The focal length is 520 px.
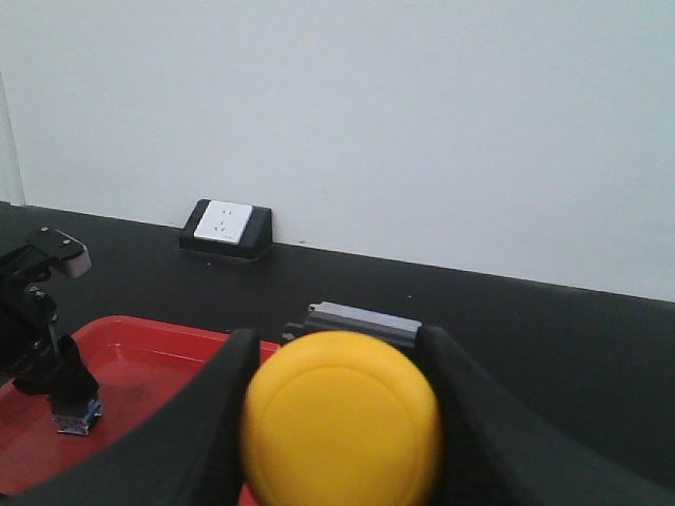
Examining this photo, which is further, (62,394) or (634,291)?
(634,291)

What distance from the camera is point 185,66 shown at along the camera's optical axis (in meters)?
0.914

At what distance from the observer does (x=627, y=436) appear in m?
0.554

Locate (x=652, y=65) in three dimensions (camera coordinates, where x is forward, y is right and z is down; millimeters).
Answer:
(731, 439, -237)

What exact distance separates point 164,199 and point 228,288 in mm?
313

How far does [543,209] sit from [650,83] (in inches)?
8.94

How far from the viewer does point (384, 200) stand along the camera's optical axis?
0.908m

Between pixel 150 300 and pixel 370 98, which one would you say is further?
pixel 370 98

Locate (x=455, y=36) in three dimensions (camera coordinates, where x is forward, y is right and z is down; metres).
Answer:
(0.782, 0.176, -0.298)

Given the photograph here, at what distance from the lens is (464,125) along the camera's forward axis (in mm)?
825

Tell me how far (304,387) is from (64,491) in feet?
0.141

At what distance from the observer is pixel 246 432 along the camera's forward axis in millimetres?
96

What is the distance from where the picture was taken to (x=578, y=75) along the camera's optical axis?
0.759 m

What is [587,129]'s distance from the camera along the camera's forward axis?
781mm

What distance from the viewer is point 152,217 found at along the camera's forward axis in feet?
3.458

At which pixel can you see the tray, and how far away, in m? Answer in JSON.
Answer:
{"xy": [159, 349], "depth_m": 0.647}

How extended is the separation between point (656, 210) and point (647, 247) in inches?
2.42

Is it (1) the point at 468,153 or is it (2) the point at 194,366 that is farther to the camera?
(1) the point at 468,153
